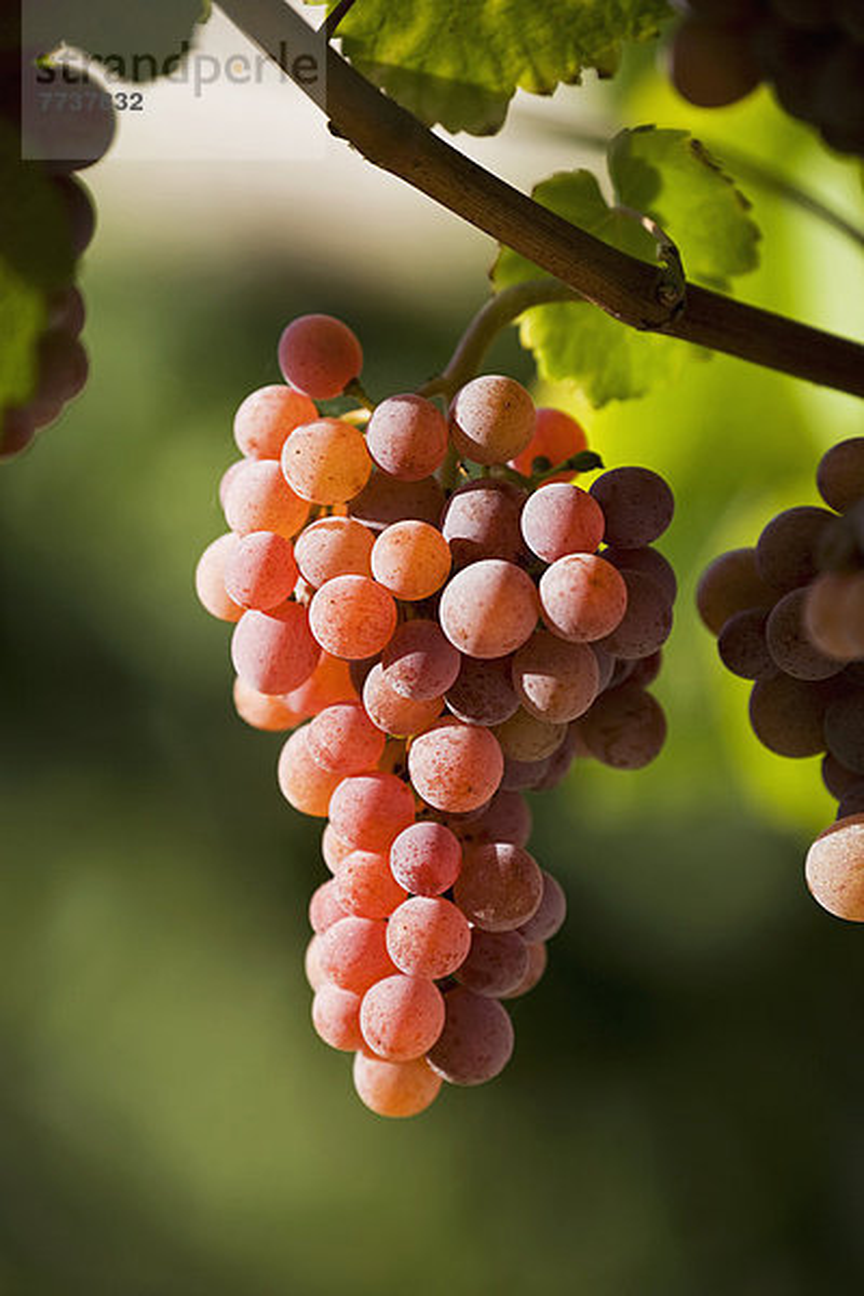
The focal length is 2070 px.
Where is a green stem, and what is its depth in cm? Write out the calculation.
Location: (493, 327)
Opposite edges: (420, 394), (558, 279)
Apparent span = √((558 - 420)² + (394 - 279)²) = 180 px
Physical span ≈ 2.9 cm
Distance = focal length · physical span / apparent span = 2070 · 2.9 / 180 = 33.4 cm
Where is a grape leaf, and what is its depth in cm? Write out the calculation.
Location: (683, 219)
Opposite edges: (560, 381), (698, 143)
Apparent span = √((698 - 560)² + (381 - 143)²) = 275 px
Physical span ≈ 4.9 cm
Distance = focal length · physical span / apparent span = 2070 · 4.9 / 275 = 36.9 cm
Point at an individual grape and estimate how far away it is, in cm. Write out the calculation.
Location: (489, 608)
Opposite edges: (452, 642), (528, 575)
Apparent span = √((528 - 452)² + (642 - 575)²) = 101 px
Physical span ≈ 1.4 cm
Distance = focal length · physical span / apparent span = 2070 · 1.4 / 101 = 28.7 cm
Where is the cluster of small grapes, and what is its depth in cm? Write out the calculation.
Location: (430, 685)
Opposite edges: (340, 322), (430, 1100)
Apparent span = √((430 - 340)² + (1100 - 322)²) = 783 px
Physical span ≈ 11.8 cm
Distance = focal length · physical span / apparent span = 2070 · 11.8 / 783 = 31.2 cm
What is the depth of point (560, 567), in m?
0.30
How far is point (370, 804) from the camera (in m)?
0.31
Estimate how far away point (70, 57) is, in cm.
28.7
